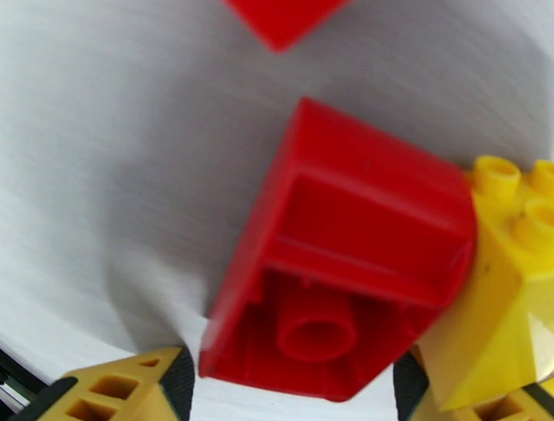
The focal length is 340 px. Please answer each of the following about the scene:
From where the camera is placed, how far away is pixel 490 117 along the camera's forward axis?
5.4 cm

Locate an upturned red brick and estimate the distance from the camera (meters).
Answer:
[337, 265], 0.042 meters

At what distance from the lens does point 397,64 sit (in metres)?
0.05

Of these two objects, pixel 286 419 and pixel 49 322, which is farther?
pixel 286 419

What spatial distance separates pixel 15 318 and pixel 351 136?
12.1cm

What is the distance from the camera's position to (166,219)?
6.5 centimetres

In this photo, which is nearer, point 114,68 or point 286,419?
point 114,68

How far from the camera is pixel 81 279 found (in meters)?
0.07

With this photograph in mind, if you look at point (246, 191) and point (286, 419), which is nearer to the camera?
point (246, 191)

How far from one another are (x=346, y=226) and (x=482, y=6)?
47 mm

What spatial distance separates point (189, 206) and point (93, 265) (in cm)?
3.2

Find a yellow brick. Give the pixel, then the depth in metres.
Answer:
(528, 289), 0.034 metres

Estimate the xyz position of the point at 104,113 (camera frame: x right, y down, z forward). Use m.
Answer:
(-0.031, -0.017, 0.054)

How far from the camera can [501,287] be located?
3.8cm

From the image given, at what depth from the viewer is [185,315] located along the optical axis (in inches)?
3.15

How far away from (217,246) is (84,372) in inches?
1.88

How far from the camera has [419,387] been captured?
0.238 feet

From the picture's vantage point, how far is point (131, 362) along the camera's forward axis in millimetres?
75

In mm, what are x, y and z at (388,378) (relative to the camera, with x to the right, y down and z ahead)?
(36, 55, 98)
